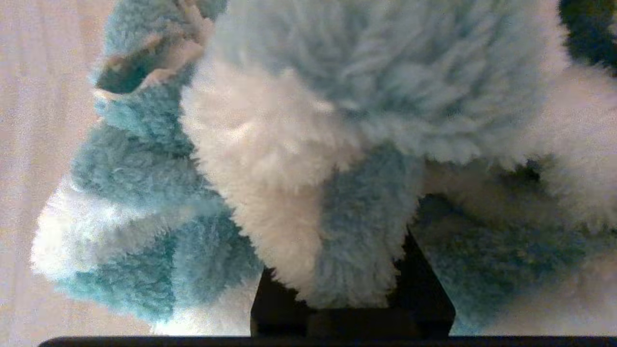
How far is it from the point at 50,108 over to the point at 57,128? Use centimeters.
1.0
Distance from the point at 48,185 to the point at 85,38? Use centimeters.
7.3
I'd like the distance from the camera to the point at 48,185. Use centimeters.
15.0
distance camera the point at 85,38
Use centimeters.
14.7
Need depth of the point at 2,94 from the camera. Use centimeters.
15.7
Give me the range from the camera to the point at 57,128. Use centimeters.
14.9
